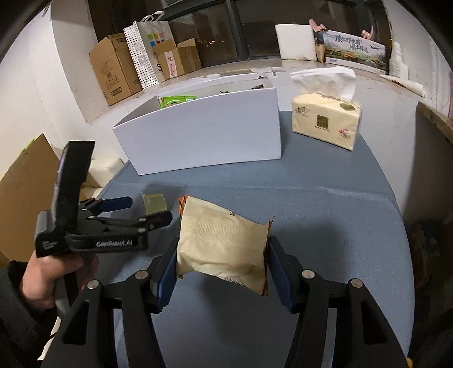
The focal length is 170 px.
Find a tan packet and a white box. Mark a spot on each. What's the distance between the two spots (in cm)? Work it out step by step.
Tan packet: at (224, 243), depth ≈ 10.6 cm
White box: at (204, 136), depth ≈ 25.6 cm
Offset in the image plane ≈ 12.5 cm
Depth offset = 25.6 - 10.6 = 15.0 cm
Distance = √(offset in the image plane² + depth offset²) = √(12.5² + 15.0²) = 19.5 cm
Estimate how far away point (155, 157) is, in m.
0.296
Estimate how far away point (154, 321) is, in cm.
13.8
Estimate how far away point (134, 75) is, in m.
0.645
